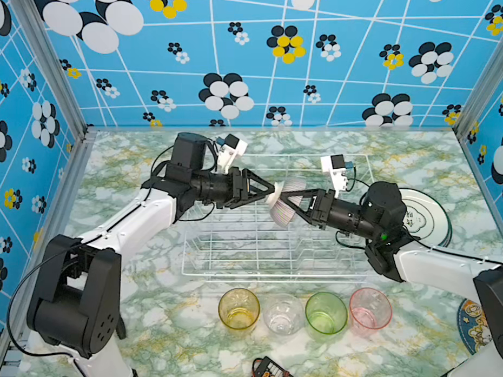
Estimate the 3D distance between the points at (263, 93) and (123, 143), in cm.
44.7
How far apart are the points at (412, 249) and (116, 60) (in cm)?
86.6
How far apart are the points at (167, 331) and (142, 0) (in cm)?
76.1
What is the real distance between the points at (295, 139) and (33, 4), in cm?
76.6
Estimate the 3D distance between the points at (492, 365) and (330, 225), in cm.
32.2
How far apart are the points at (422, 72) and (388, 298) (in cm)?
62.9
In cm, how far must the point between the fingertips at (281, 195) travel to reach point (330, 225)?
11.2
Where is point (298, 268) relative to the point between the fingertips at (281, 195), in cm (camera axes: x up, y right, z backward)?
-17.5, 4.9, -10.7
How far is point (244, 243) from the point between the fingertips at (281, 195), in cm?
23.7
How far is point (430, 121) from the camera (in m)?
1.243
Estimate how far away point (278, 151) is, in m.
1.177
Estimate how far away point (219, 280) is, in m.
0.921
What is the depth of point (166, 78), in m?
1.124
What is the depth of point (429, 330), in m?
0.847
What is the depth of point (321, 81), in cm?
113.5
